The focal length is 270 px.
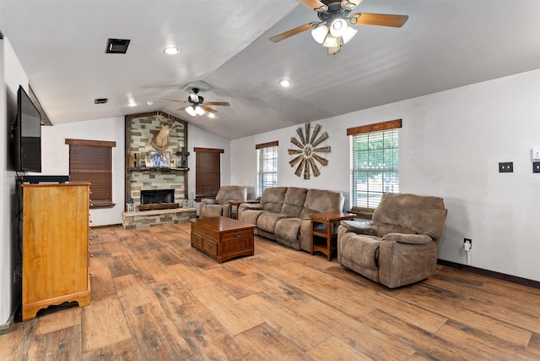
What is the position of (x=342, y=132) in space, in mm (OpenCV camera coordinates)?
(1352, -891, 4910)

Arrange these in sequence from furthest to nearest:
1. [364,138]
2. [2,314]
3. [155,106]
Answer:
[155,106]
[364,138]
[2,314]

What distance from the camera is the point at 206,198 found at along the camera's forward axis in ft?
25.8

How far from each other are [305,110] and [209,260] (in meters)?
3.19

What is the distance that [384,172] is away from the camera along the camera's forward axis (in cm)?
432

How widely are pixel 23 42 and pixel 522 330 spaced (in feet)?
15.5

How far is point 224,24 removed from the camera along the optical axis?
2451 millimetres

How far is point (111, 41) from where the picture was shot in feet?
7.98

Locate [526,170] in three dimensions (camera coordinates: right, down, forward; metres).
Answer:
(2.86, -0.11, 2.96)

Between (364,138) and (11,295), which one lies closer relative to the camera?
(11,295)

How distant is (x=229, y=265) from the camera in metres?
3.72

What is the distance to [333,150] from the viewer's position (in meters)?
5.11

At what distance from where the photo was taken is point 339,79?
148 inches

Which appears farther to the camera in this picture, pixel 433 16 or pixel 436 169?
pixel 436 169

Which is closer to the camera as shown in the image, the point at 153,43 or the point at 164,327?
the point at 164,327

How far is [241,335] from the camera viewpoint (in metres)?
2.08

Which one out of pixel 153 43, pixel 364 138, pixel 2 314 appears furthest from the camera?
pixel 364 138

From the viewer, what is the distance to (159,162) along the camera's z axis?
706 centimetres

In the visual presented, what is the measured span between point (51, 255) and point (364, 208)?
165 inches

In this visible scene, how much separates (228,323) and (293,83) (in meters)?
3.38

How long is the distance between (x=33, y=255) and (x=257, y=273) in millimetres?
2263

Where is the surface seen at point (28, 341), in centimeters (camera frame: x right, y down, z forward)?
(-183, 121, 201)

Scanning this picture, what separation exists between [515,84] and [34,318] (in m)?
5.42
